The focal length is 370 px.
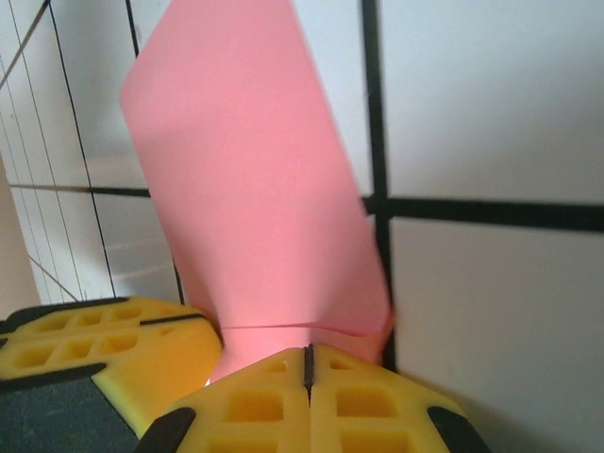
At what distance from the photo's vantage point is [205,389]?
0.231 feet

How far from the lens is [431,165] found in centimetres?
6.2

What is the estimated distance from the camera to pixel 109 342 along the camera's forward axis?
0.387ft

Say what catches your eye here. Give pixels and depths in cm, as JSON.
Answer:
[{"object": "paper", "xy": [255, 188], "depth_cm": 9.8}]

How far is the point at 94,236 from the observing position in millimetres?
233

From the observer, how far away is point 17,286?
54.1 cm

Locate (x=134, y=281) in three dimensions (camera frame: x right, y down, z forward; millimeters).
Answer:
(-87, 27, 194)

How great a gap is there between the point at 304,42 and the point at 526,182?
5.0cm

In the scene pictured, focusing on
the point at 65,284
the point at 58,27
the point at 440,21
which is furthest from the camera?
the point at 65,284

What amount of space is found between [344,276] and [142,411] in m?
0.07

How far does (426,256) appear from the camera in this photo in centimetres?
6.6

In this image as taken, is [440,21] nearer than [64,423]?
Yes

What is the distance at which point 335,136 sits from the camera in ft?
0.25

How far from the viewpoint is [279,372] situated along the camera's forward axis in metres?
0.08

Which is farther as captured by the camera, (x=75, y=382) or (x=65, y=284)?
(x=65, y=284)

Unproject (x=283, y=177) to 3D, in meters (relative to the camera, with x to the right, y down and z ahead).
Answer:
(-0.004, -0.013, 0.089)

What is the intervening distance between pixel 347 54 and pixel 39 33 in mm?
240

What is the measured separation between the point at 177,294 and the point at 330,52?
118 millimetres
